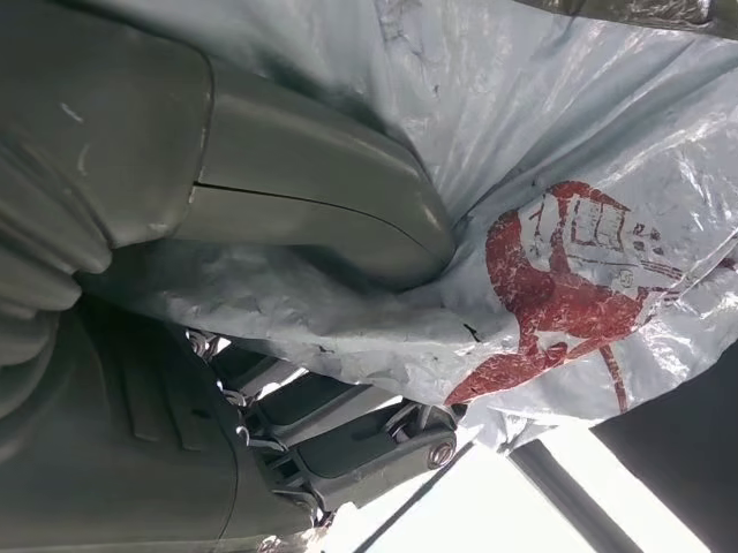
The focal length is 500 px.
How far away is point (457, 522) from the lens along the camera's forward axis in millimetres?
2806

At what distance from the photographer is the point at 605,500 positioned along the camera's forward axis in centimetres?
239.1

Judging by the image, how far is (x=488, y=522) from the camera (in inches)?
106.22

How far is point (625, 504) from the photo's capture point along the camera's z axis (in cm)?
233.8

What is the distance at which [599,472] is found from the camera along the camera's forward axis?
2.46m

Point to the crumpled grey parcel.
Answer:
(570, 207)

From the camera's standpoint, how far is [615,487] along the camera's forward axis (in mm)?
2393

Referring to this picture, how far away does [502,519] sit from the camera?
265.9 cm
